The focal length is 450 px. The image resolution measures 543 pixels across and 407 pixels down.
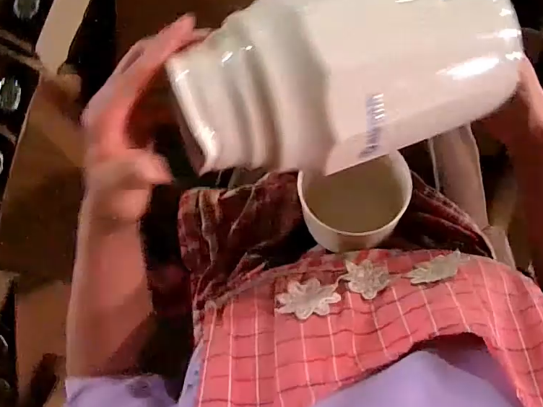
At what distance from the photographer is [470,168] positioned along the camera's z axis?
1.383 ft

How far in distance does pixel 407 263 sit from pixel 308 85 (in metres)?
0.161

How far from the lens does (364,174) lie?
0.416m

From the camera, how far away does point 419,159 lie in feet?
1.319

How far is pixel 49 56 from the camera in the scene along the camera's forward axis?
1.675 feet

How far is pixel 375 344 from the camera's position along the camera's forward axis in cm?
26.5

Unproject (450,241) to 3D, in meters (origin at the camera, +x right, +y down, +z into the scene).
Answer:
(0.172, 0.042, 0.413)

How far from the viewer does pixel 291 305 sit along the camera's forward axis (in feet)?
0.942

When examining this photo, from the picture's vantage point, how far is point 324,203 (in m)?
0.424

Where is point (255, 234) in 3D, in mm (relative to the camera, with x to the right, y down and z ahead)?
(-15, 31, 440)

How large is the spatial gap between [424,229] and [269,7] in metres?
0.263

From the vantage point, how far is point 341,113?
0.241m

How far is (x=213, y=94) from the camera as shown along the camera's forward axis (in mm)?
244

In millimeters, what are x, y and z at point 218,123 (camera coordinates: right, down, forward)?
(-30, -45, 250)
